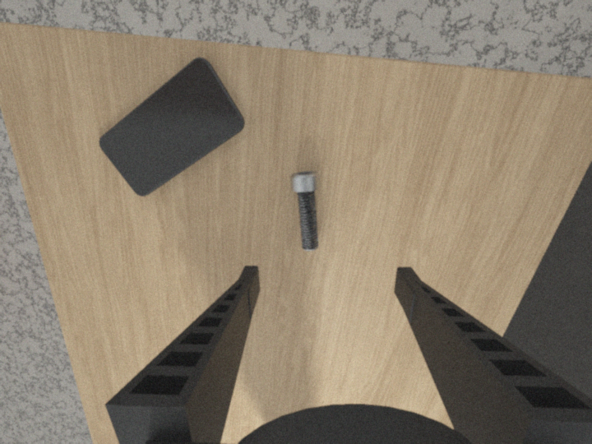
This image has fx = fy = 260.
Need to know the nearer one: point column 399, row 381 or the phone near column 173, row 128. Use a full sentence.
In the comparison between point column 399, row 381 and the phone near column 173, row 128, the closer to the camera is the phone near column 173, row 128.
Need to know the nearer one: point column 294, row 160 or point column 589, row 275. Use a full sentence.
In the comparison between point column 294, row 160 and point column 589, row 275, the closer to the camera is point column 294, row 160.
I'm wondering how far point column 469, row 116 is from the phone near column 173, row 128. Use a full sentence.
Measured point to point, the phone near column 173, row 128 and point column 469, row 116 are 29.7 cm apart.
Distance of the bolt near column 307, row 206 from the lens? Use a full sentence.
The bolt near column 307, row 206 lies at roughly 27.3 cm from the camera.
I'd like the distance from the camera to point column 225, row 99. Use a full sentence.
The distance from the camera to point column 225, row 99 comes out to 26.1 cm.
